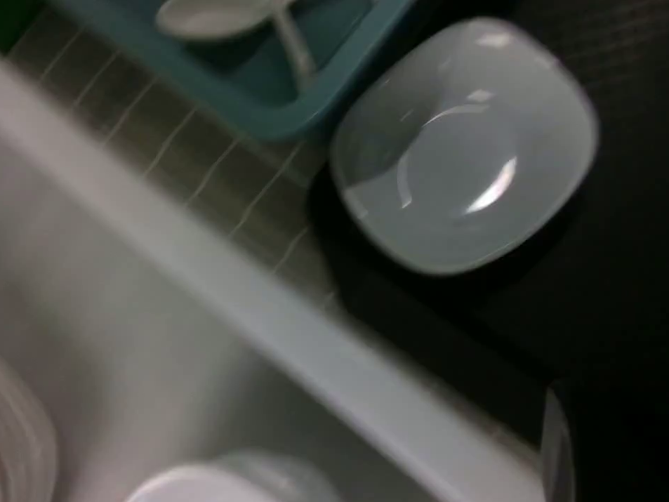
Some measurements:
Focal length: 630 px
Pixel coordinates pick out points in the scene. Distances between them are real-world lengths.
The segment joining the spot at (293,267) and the spot at (565,453) has a length of 27.8 centimetres.
Between the spot at (180,213) and the spot at (0,236), the greater distance from the camera belongs to the spot at (0,236).
From the viewpoint of this photo, the spot at (293,267) is 36.8 centimetres away.
As for the spot at (565,453) and the spot at (118,385), the farther away is the spot at (118,385).
The image puts the spot at (266,23) at a depth of 40.9 centimetres.
The spot at (0,236) and the spot at (266,23) are 21.9 centimetres apart.
The direct distance between the spot at (480,128) and the spot at (180,213) works out to 19.3 centimetres.
